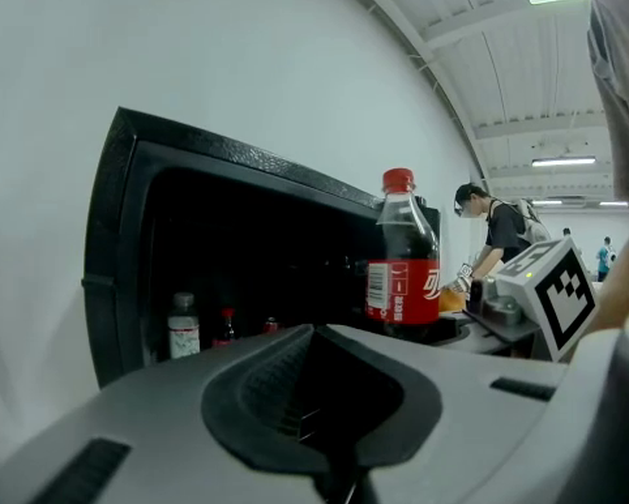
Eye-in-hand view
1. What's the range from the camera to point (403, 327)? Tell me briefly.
0.14 m from the camera.
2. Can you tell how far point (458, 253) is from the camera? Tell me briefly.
Looks like 2.06 m.
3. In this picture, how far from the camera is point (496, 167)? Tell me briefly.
It's 2.89 m away.
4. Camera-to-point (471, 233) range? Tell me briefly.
Approximately 2.58 m.
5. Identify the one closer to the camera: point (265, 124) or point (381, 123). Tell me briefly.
Point (265, 124), by the look of it.
